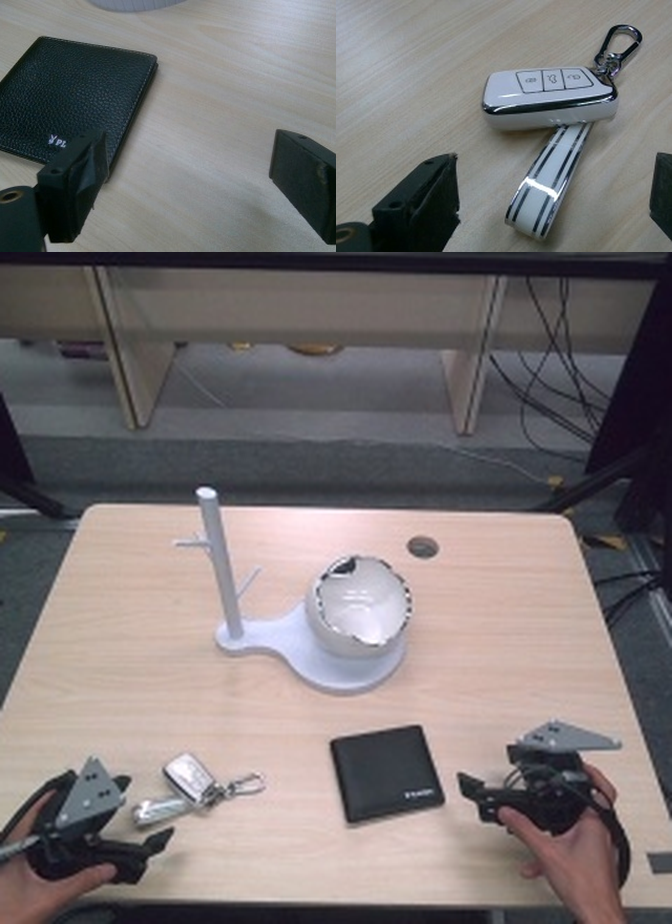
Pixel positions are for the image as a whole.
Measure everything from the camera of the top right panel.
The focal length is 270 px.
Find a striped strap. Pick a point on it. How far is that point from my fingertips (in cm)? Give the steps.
Where the fingertips would meet: at (557, 166), depth ≈ 11.4 cm
Striped strap: at (547, 180), depth ≈ 11.5 cm
Forward = object depth - fingertip depth = 11.5 - 11.4 = 0.1 cm
Right of the fingertips ≈ -0.4 cm
Down from the fingertips ≈ 0.6 cm
Straight-line distance = √(forward² + right² + down²) = √(0.1² + (-0.4)² + 0.6²) = 0.7 cm
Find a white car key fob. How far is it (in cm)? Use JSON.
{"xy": [547, 97], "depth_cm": 12.5}
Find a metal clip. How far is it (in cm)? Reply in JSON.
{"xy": [619, 44], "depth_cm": 17.2}
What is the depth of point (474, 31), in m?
0.183
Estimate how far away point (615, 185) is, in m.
0.128
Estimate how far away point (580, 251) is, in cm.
11.5
